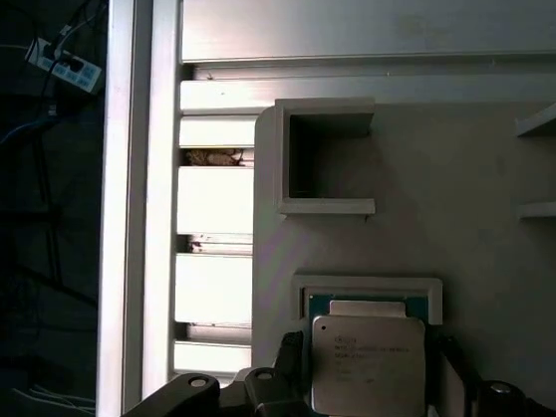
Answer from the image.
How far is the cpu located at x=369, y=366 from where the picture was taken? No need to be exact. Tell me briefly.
The cpu located at x=369, y=366 appears at a camera distance of 0.15 metres.
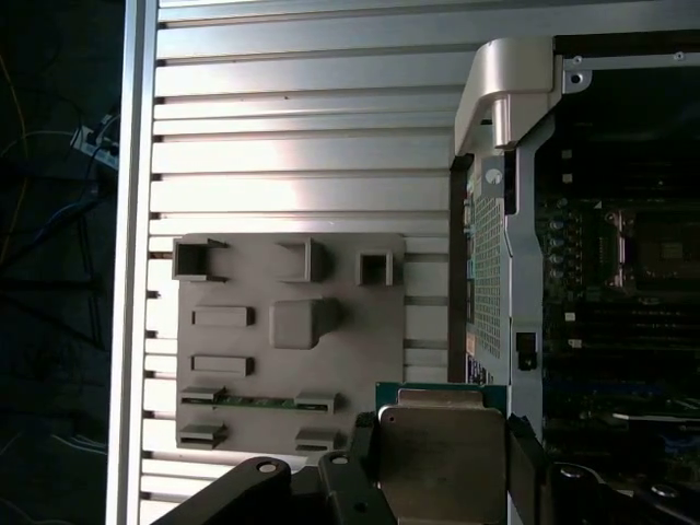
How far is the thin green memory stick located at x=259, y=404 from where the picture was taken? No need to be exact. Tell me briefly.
The thin green memory stick located at x=259, y=404 appears at a camera distance of 0.39 metres.
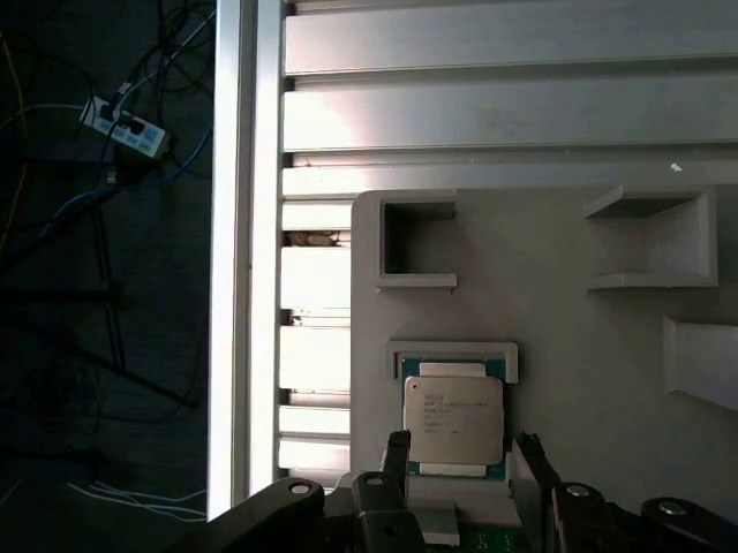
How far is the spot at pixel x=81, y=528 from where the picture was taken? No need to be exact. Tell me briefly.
The spot at pixel x=81, y=528 appears at a camera distance of 1.13 metres.
